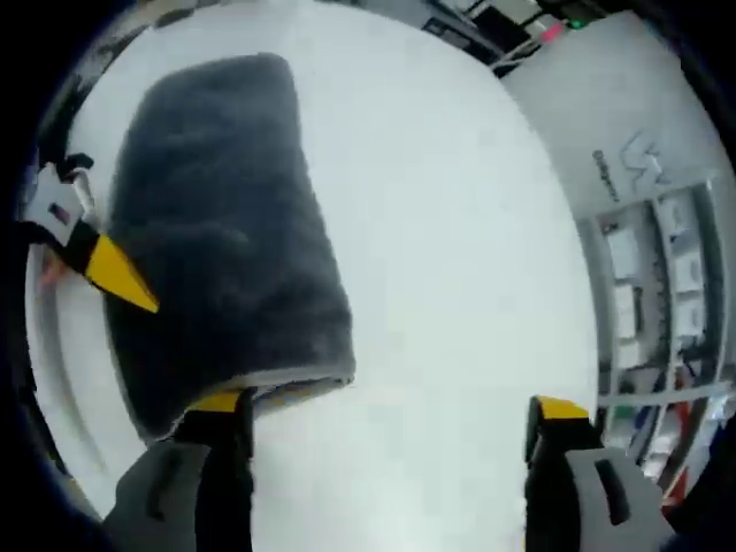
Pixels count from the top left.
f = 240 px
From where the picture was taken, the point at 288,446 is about 0.144 meters away.
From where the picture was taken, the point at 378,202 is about 0.221 meters away.
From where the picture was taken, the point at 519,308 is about 0.314 meters away.
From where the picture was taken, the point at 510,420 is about 0.276 meters away.
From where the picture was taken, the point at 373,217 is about 0.215 meters away.
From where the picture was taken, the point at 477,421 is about 0.243 meters away.
